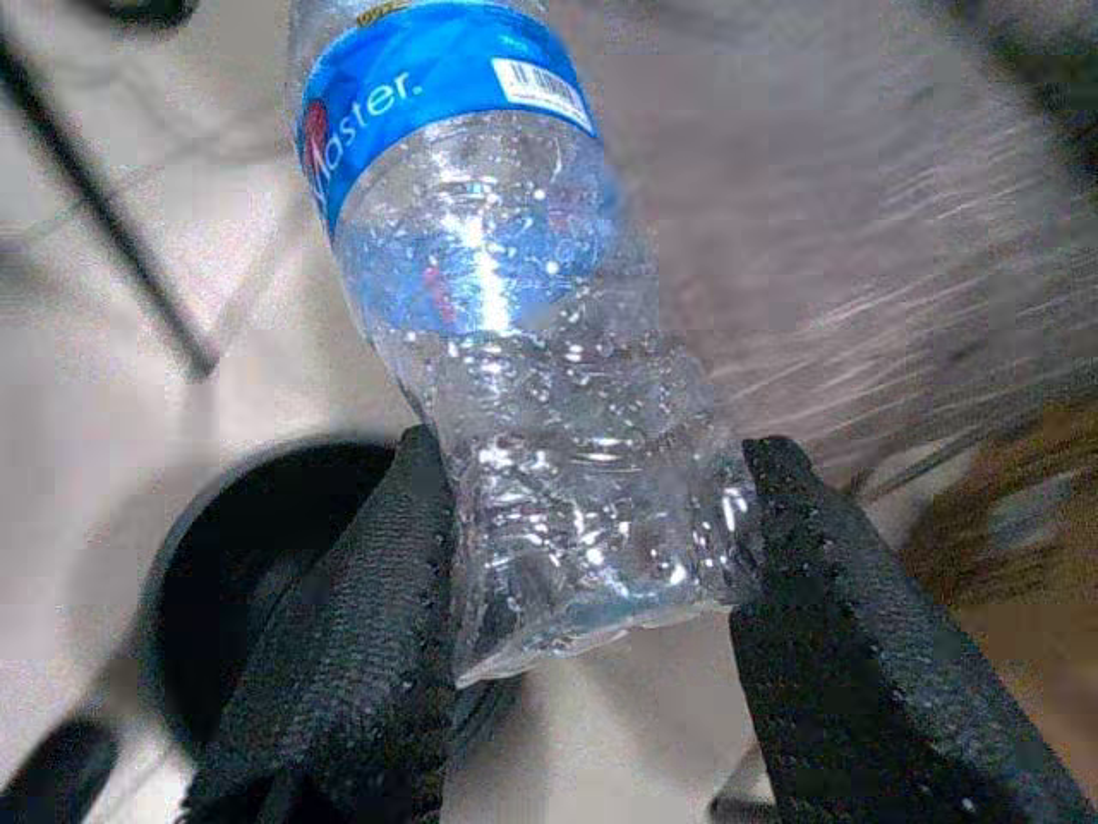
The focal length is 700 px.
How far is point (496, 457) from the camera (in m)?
0.081
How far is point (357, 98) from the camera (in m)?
0.101
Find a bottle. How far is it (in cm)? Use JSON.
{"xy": [498, 266], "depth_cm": 9.5}
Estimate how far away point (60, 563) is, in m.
0.636
